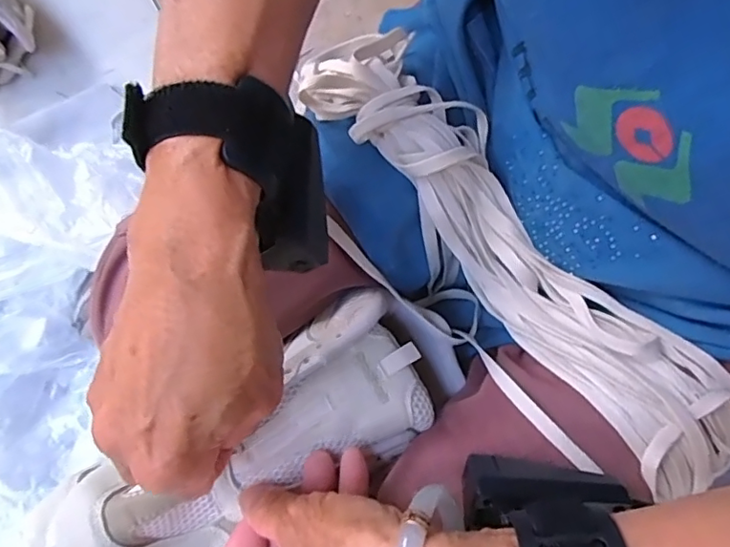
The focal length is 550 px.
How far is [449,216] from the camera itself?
0.318 meters

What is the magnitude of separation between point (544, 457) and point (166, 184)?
0.701ft

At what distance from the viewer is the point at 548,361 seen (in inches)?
12.28

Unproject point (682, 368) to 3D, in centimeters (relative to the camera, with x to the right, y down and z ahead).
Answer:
(17.3, 5.2, 29.7)

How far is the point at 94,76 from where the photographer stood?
0.831 m

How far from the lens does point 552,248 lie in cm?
31.5

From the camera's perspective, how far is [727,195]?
21.4cm

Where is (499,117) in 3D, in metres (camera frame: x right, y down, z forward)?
(0.079, -0.091, 0.325)

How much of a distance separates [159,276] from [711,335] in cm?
28.3

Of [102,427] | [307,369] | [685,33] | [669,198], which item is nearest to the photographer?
[685,33]

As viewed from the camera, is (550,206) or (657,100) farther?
(550,206)

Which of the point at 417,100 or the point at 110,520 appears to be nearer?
the point at 110,520

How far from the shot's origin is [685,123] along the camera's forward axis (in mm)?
208

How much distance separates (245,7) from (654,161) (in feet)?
0.567

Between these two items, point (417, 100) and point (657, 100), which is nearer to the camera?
point (657, 100)

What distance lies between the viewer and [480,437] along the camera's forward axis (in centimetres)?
28.2

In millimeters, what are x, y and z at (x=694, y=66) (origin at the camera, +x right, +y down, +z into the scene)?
(116, -73, 194)

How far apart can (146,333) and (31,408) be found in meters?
0.567

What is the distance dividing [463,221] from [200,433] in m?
0.188

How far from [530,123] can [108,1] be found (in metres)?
0.828

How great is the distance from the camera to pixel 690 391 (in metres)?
0.291

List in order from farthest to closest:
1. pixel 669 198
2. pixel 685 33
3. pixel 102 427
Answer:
pixel 669 198, pixel 102 427, pixel 685 33

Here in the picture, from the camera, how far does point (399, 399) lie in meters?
0.294
